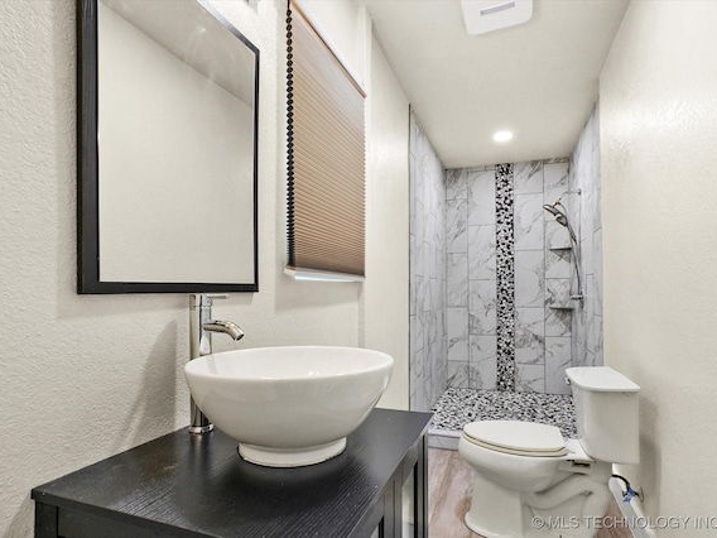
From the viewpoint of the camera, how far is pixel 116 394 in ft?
2.90

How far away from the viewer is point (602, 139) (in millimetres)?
2745

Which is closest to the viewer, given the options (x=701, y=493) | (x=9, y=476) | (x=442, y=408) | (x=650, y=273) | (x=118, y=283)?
(x=9, y=476)

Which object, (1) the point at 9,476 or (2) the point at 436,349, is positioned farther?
(2) the point at 436,349

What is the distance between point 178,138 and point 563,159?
14.3ft

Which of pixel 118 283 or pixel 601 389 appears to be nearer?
pixel 118 283

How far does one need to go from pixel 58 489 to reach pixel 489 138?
3926 mm

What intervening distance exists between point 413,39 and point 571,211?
8.85 ft

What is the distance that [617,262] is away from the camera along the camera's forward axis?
2410mm

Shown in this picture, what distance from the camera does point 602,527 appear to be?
7.02 feet

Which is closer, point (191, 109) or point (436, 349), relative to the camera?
point (191, 109)

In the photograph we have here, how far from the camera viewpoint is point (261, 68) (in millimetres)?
1388

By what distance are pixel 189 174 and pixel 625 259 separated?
2.10 metres

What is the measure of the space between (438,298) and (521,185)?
1.51 metres

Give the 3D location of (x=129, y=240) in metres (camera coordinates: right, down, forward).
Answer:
(-0.47, -0.06, 0.92)

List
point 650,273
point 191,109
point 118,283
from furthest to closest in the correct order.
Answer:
point 650,273 → point 191,109 → point 118,283

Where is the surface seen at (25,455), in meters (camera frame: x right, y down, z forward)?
(-0.54, 0.30, 0.72)

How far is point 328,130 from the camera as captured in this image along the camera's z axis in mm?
1769

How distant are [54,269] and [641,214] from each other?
2154 mm

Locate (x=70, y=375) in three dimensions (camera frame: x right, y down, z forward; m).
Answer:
(-0.51, 0.19, 0.80)

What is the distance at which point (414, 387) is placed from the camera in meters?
3.16

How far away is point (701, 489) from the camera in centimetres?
143

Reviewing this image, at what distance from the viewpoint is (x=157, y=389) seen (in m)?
0.98
